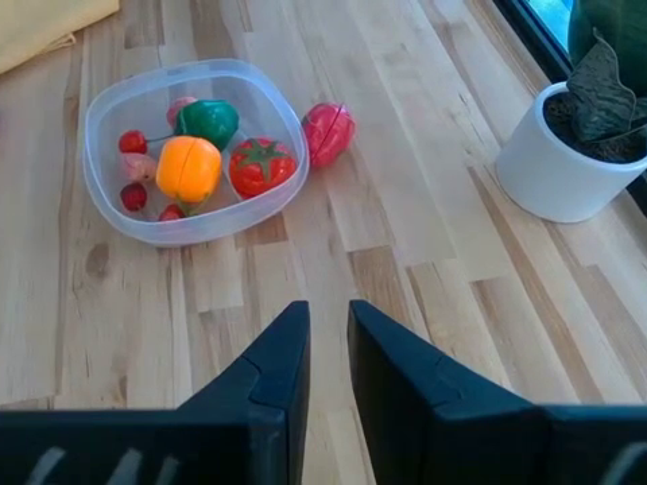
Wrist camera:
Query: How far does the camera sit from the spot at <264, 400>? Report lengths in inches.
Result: 2.3 inches
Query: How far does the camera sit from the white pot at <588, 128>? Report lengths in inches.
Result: 13.6 inches
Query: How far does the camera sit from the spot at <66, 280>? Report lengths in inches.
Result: 13.0 inches
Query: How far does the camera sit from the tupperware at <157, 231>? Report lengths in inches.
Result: 12.4 inches
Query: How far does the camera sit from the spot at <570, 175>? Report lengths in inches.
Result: 14.1 inches
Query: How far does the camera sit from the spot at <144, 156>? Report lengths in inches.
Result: 14.8 inches
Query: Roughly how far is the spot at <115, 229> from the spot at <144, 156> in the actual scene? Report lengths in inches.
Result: 2.8 inches
